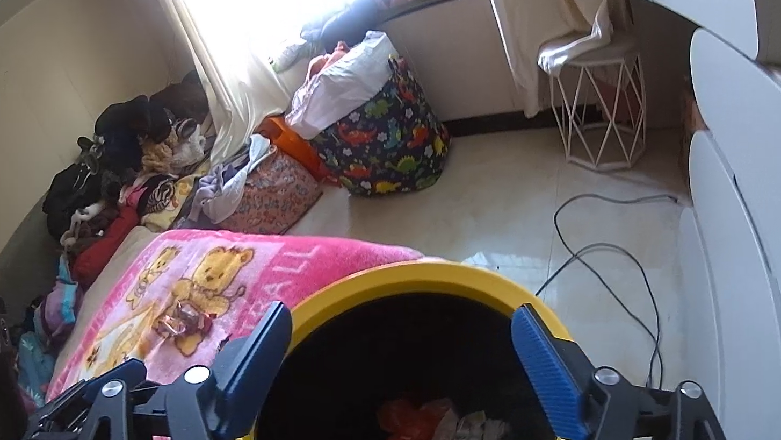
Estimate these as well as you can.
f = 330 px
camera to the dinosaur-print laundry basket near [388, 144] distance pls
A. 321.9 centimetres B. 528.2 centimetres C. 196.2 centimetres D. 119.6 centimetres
D
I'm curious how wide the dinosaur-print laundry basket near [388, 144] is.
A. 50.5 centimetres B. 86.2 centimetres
A
